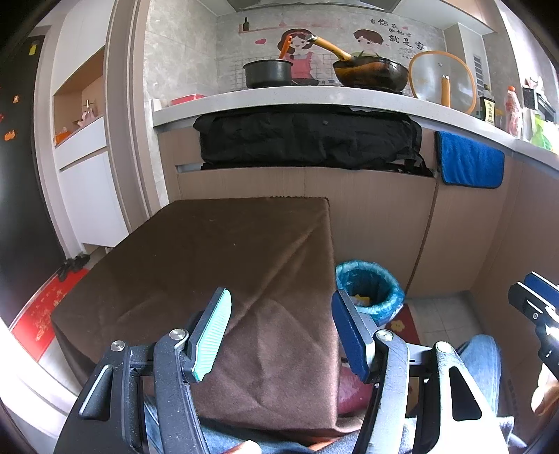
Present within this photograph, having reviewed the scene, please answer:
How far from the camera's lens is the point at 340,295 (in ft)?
0.35

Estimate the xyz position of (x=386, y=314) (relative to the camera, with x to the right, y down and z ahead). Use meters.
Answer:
(0.299, 0.223, 0.519)

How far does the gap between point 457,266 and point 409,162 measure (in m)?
0.53

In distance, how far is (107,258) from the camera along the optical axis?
39.5 centimetres

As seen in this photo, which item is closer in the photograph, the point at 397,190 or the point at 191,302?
the point at 191,302

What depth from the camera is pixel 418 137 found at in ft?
1.63

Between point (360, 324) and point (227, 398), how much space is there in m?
0.18

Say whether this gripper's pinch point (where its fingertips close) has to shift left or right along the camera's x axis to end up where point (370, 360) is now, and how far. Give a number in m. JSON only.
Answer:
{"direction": "right", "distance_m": 0.034}

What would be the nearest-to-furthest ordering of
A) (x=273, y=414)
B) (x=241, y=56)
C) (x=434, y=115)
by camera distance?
(x=273, y=414)
(x=434, y=115)
(x=241, y=56)

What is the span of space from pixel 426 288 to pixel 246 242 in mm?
799

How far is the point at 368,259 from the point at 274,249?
47.1 centimetres

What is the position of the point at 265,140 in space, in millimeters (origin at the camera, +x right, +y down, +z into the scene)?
(-43, -274, 580)

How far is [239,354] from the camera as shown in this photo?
0.710 ft

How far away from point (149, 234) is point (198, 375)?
0.53 m

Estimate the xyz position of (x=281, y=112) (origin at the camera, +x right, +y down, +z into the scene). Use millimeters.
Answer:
(4, -347, 540)

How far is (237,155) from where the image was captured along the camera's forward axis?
0.61 metres

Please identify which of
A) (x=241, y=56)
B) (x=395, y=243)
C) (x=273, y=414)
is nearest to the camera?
(x=273, y=414)

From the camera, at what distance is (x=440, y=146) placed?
0.48 metres

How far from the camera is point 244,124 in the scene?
56.2 centimetres

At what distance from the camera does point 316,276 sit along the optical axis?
340 mm

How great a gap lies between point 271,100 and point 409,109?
0.40 m

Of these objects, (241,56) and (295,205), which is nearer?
(295,205)

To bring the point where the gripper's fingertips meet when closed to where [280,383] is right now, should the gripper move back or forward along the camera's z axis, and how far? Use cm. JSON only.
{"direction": "forward", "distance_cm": 5.5}

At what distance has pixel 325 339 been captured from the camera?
0.772 feet

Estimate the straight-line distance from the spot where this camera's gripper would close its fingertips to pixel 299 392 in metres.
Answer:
0.14

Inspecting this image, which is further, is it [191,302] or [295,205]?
[295,205]

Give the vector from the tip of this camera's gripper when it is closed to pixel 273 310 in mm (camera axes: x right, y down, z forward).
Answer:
(-9, 67, 147)
